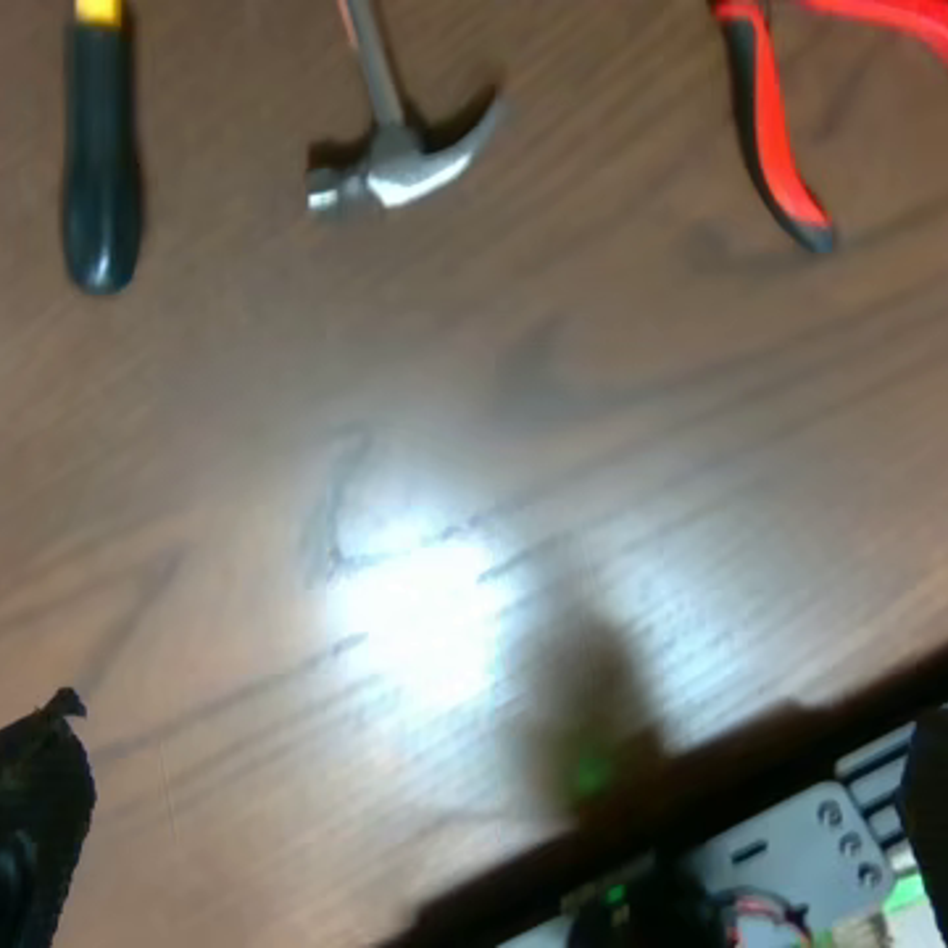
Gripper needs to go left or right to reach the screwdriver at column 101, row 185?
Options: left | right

left

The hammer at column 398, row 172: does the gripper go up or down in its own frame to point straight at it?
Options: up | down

up

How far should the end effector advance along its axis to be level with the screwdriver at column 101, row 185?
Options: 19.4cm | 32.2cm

19.4cm

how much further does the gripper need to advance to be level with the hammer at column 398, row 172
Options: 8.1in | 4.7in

8.1in

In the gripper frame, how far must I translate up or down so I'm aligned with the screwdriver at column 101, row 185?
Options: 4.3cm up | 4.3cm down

4.3cm up

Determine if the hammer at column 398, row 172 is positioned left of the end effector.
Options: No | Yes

Yes

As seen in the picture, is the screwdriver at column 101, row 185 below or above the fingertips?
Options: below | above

above

